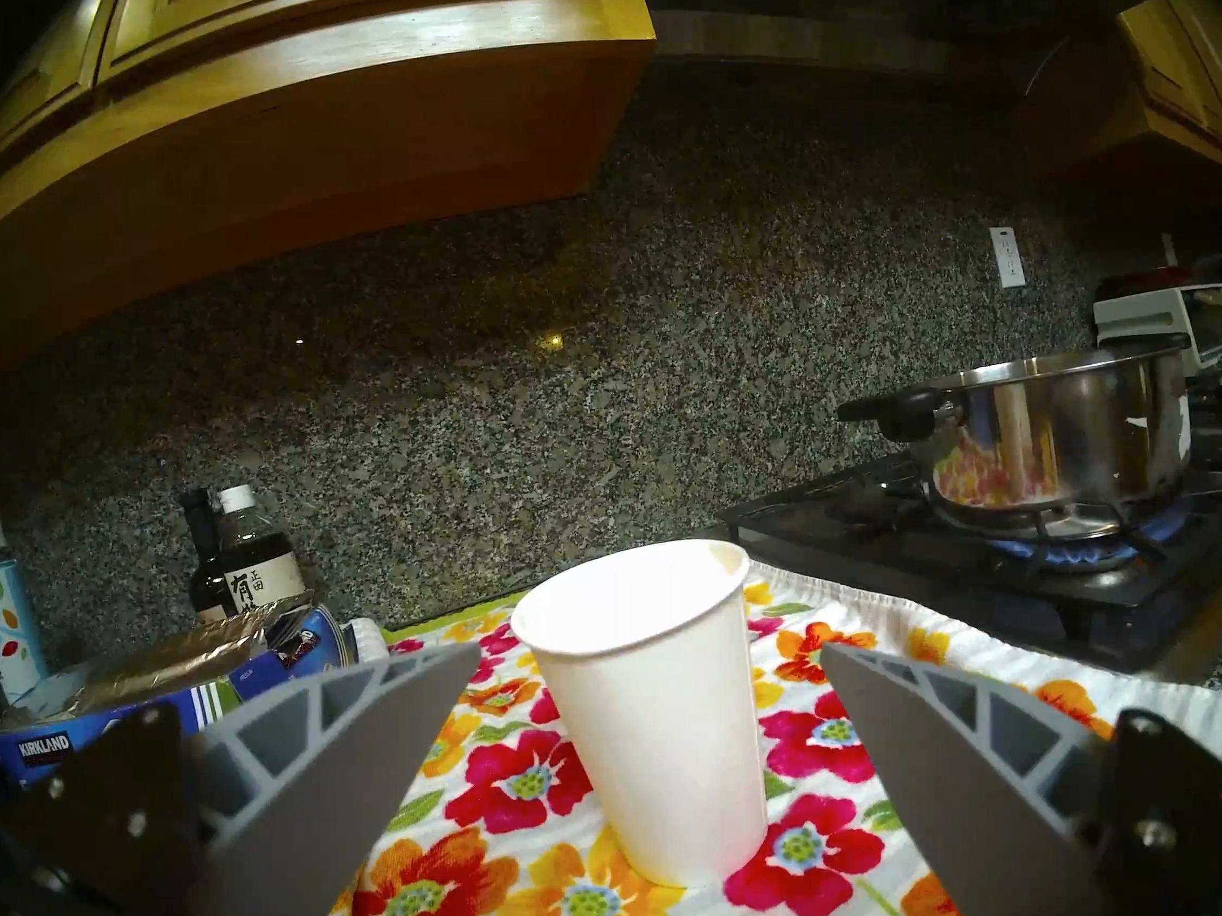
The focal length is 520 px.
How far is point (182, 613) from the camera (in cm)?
52.5
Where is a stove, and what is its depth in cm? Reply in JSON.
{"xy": [1106, 602], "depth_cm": 22.0}
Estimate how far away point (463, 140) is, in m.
0.455
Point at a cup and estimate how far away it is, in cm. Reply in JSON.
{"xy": [632, 694], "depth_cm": 14.7}
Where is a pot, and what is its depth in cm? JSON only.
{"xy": [1063, 446], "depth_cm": 27.8}
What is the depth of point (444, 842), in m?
0.219
